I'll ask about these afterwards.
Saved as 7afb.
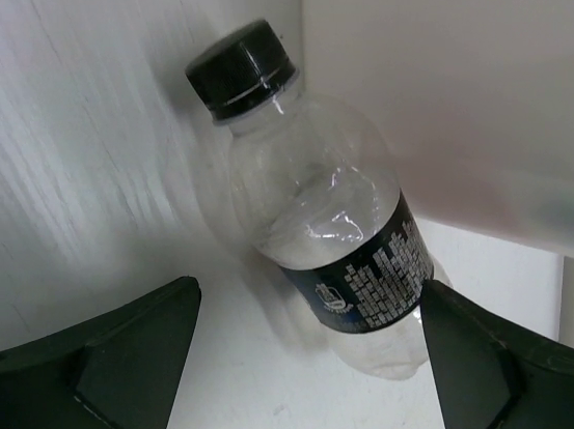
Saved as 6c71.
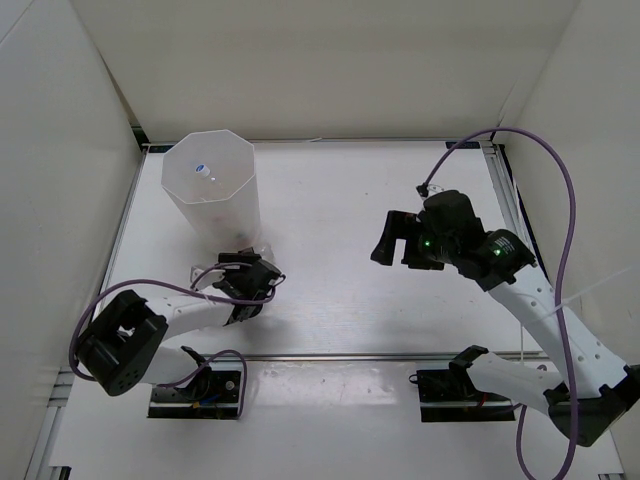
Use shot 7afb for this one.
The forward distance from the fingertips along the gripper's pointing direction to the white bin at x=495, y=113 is 2.2 cm.
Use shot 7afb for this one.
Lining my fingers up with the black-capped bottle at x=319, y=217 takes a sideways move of 0.5 cm to the right.
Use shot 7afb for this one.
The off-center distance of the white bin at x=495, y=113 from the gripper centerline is 5.6 cm to the right.
